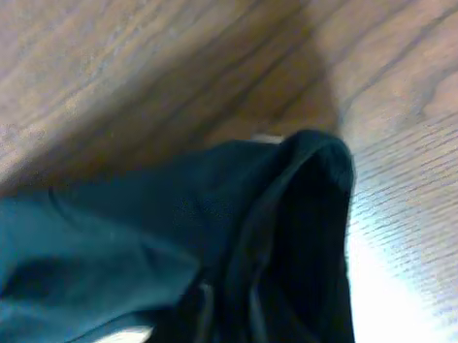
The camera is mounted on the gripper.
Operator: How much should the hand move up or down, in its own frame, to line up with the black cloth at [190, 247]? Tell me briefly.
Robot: It's 4.3 centimeters down.
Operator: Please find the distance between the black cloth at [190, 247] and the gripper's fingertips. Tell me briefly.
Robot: 9.0 centimeters in a straight line.
